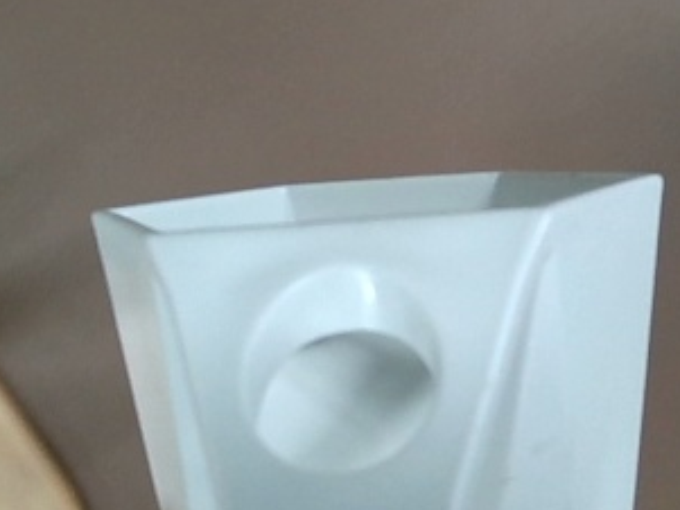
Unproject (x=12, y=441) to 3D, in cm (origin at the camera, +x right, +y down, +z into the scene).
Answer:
(-17.3, 10.0, 48.8)

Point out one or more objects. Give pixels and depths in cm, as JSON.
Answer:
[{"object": "cup", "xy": [391, 488], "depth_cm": 10.1}]

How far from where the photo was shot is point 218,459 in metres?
0.10

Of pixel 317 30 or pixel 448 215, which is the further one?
pixel 317 30

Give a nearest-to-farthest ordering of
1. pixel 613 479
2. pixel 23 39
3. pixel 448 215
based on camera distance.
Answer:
pixel 448 215
pixel 613 479
pixel 23 39

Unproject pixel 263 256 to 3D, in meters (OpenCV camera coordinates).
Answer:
(-0.008, 0.000, 0.096)

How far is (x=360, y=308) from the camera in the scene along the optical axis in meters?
0.10

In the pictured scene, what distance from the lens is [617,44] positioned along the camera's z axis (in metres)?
0.48

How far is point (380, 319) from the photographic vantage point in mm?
97

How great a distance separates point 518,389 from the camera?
10.1cm

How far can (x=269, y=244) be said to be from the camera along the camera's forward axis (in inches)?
3.78

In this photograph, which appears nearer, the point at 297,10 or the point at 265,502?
the point at 265,502

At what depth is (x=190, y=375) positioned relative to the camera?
0.327 feet

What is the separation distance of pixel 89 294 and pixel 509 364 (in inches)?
16.56

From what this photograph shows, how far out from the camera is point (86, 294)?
0.49 metres

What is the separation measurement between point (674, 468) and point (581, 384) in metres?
0.45

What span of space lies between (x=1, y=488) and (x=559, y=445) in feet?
1.47

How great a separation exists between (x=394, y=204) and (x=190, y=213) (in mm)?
43
